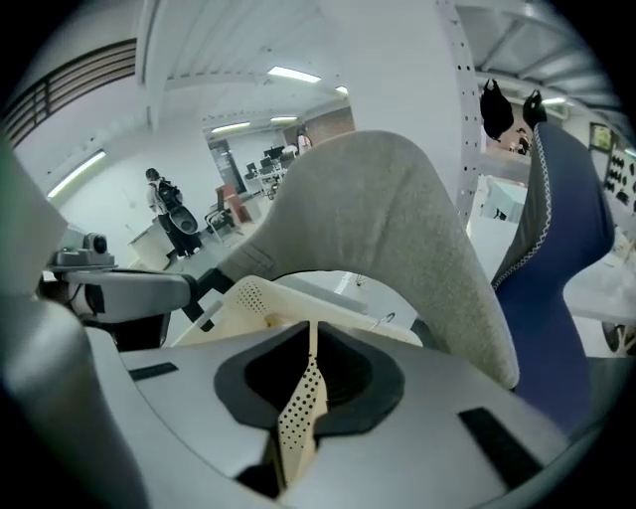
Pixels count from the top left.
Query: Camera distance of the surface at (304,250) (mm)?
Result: 336 mm
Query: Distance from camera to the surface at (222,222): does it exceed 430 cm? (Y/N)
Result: N
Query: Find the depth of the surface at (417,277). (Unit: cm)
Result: 19.3 cm
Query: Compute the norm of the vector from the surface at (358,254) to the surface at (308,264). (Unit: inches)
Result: 4.9 in
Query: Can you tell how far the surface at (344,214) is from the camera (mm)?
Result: 271 mm
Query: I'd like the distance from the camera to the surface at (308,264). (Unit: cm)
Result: 35.5 cm
